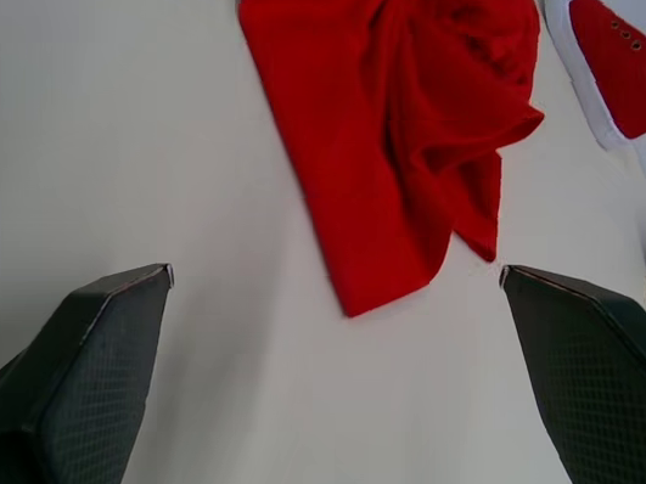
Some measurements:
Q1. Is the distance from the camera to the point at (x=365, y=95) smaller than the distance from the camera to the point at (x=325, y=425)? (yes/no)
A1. no

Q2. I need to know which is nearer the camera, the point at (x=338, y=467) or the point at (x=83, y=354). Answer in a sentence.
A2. Looking at the point at (x=338, y=467) and the point at (x=83, y=354), what sits nearer the lens is the point at (x=83, y=354).

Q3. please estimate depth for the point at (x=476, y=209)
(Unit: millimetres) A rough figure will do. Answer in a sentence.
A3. From where the picture was taken, the point at (x=476, y=209) is about 238 mm away.

